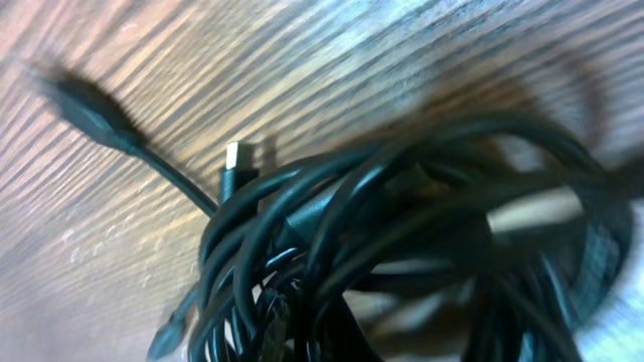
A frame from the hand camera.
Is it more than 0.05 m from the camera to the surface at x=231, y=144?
yes

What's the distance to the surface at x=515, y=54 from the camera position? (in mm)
72 mm

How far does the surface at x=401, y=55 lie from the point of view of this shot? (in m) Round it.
0.08 m

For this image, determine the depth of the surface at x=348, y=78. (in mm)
86 mm

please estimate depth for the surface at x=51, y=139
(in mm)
137 mm

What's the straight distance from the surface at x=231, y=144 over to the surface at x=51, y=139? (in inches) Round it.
4 in

